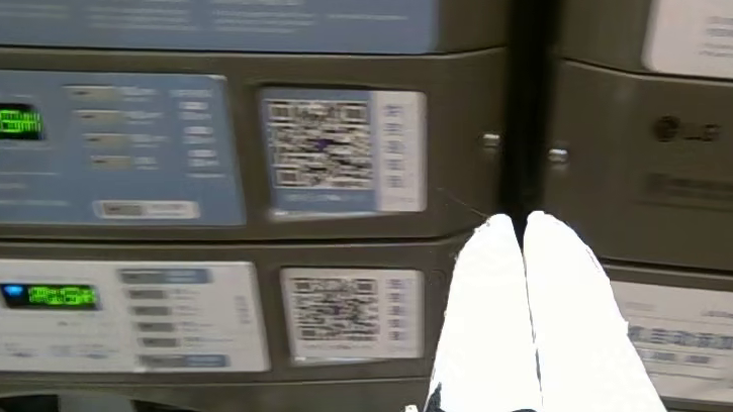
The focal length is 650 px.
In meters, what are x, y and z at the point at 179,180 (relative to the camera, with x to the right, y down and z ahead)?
(-0.118, -0.016, 0.451)

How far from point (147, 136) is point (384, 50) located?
15.8 cm

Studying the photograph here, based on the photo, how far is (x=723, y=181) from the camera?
0.385 m

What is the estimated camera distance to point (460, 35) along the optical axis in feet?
1.321

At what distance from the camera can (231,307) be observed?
500mm

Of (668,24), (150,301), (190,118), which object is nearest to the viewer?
(668,24)

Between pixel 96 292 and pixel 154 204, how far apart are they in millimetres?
91

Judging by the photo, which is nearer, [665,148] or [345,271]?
[665,148]

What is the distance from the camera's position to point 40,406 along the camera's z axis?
0.577 meters

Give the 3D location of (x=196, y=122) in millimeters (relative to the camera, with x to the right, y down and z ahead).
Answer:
(-102, -50, 430)

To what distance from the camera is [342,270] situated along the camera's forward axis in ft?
1.581

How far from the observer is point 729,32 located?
1.139 ft

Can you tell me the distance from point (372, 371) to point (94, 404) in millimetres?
234

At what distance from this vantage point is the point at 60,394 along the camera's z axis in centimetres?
56.4

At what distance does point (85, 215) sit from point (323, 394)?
22.1 centimetres

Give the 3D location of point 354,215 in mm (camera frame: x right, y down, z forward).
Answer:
(-7, 7, 458)

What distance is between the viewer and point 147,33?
1.339ft

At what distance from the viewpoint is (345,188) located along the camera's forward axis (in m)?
0.449

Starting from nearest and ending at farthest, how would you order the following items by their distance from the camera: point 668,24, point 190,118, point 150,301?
1. point 668,24
2. point 190,118
3. point 150,301

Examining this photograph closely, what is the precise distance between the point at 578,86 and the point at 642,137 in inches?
1.98

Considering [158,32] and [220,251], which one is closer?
[158,32]

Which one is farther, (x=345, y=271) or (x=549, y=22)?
(x=345, y=271)

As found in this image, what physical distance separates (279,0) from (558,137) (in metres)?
0.188
